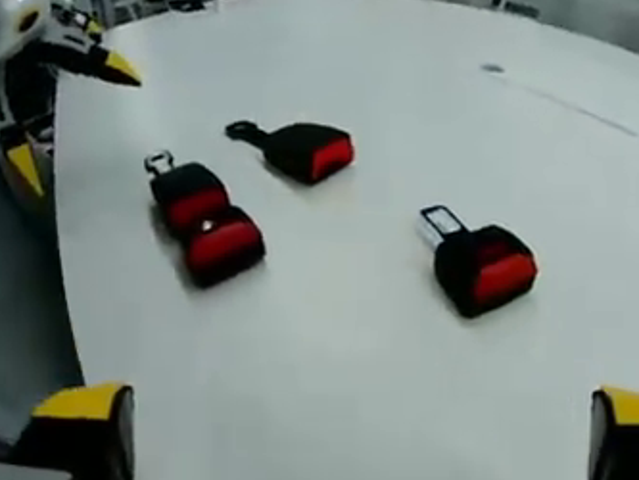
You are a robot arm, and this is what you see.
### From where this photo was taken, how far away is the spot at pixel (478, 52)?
24.6 in

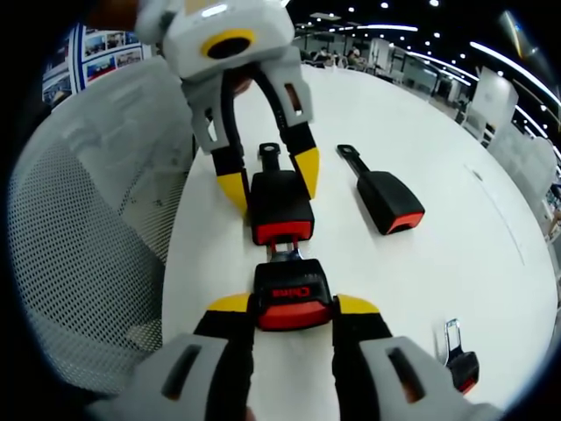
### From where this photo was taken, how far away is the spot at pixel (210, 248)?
5.9 in

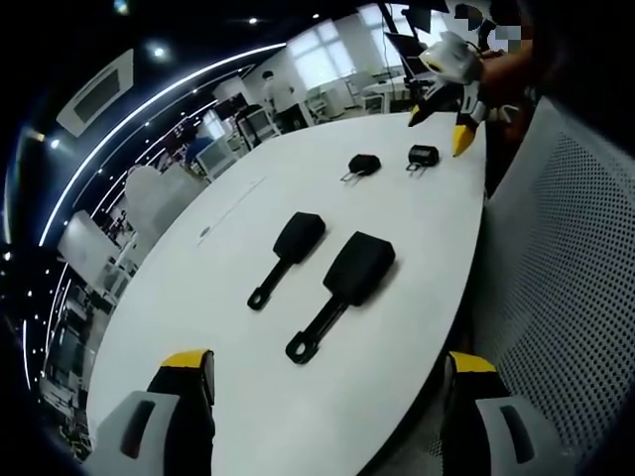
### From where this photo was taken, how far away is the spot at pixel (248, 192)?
20.0 in

